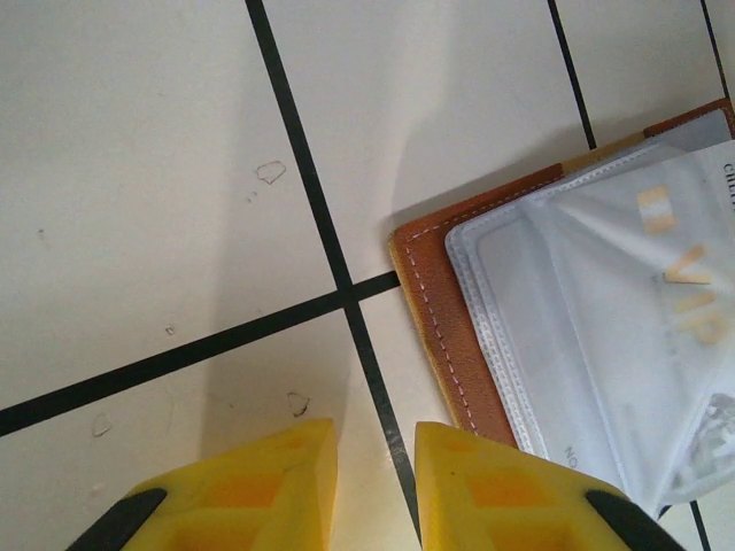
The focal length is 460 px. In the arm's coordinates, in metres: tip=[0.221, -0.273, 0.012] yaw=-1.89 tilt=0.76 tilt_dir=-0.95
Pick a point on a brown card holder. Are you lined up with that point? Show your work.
Brown card holder: pixel (419, 257)
Spot straight below the gripper: (359, 438)
Gap right in the picture ≈ 0.013 m
Gap up in the picture ≈ 0.040 m
Picture right, in the arm's axes = (cos(yaw), sin(yaw)) = (cos(-1.89), sin(-1.89)) = (-0.314, -0.949)
Picture up, in the arm's axes = (-sin(yaw), cos(yaw)) = (0.949, -0.314)
Move = gap right × picture right + gap up × picture up = 0.013 × (-0.314, -0.949) + 0.040 × (0.949, -0.314) = (0.034, -0.025) m
Target = tip + move = (0.221, -0.273) + (0.034, -0.025) = (0.255, -0.298) m
Distance to move = √(0.034² + (-0.025)²) = 0.042 m
Lined up (within 0.02 m)? 0.042 ≥ 0.02, so no
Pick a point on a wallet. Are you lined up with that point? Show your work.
Wallet: pixel (496, 230)
Spot straight below the gripper: (359, 438)
Gap right in the picture ≈ 0.030 m
Gap up in the picture ≈ 0.048 m
Picture right, in the arm's axes = (cos(yaw), sin(yaw)) = (cos(-1.89), sin(-1.89)) = (-0.314, -0.949)
Picture up, in the arm's axes = (-sin(yaw), cos(yaw)) = (0.949, -0.314)
Move = gap right × picture right + gap up × picture up = 0.030 × (-0.314, -0.949) + 0.048 × (0.949, -0.314) = (0.036, -0.044) m
Target = tip + move = (0.221, -0.273) + (0.036, -0.044) = (0.257, -0.317) m
Distance to move = √(0.036² + (-0.044)²) = 0.057 m
Lined up (within 0.02 m)? 0.057 ≥ 0.02, so no
